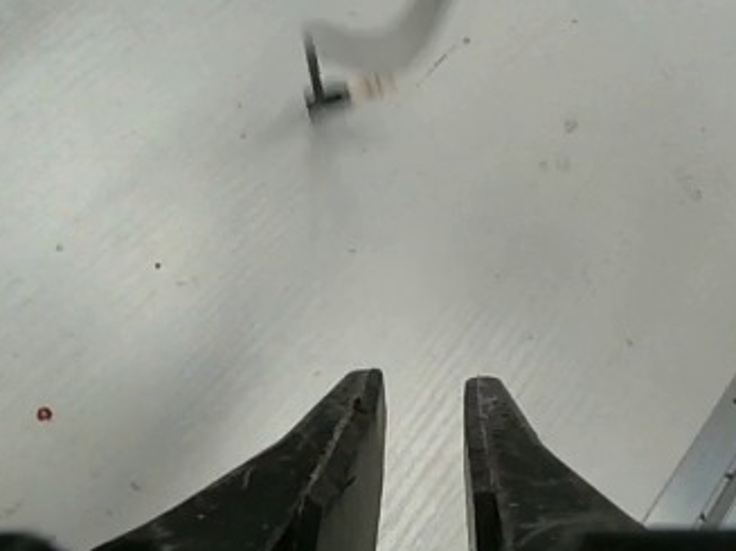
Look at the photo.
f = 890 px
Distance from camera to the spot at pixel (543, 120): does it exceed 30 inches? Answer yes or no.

No.

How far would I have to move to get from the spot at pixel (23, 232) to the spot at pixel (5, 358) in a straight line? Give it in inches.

1.4 inches.

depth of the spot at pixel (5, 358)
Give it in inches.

10.0 inches.

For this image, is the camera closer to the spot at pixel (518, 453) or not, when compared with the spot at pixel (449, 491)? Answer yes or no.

Yes.

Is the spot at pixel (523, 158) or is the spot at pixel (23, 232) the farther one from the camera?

The spot at pixel (523, 158).

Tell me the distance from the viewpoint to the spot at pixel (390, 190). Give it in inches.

11.6 inches.

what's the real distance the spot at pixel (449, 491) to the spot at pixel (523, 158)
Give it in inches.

4.7 inches.

